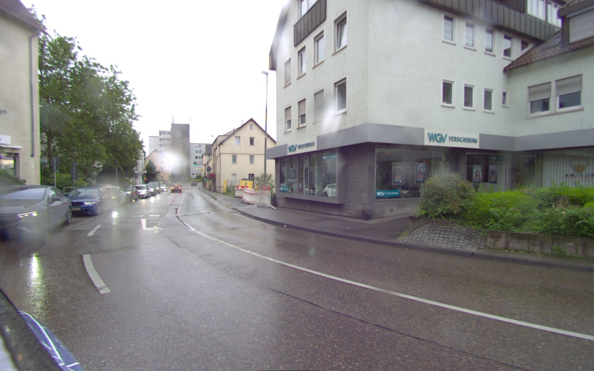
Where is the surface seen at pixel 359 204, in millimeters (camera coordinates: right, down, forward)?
(2676, 766, 12411)

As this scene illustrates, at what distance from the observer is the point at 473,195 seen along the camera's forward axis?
8227 millimetres

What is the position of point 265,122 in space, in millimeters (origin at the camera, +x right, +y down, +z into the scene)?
(-2053, -4621, 23867)

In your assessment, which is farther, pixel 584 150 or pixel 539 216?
pixel 584 150

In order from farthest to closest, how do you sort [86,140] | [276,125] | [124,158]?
1. [124,158]
2. [86,140]
3. [276,125]

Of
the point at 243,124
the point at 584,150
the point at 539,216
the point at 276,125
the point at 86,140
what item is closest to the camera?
the point at 539,216

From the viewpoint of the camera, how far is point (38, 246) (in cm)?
780

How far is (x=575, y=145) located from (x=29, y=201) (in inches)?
786

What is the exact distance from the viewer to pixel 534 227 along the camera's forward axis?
7.23 meters

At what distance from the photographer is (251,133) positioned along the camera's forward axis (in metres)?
49.5

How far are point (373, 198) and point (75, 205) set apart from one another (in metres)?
13.8

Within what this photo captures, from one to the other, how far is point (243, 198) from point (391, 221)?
2387cm

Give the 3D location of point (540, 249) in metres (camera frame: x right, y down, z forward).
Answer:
(5.36, 1.38, 6.68)

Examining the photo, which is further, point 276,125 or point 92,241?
point 276,125

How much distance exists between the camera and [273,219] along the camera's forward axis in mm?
14271

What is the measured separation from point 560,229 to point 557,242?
0.89 ft

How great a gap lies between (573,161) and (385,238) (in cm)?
1095

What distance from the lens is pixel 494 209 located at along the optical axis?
297 inches

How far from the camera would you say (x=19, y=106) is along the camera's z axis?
19.5 metres

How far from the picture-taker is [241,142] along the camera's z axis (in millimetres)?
48968

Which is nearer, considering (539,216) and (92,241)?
(539,216)

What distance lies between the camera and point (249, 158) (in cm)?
4955

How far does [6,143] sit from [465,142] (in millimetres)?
24916
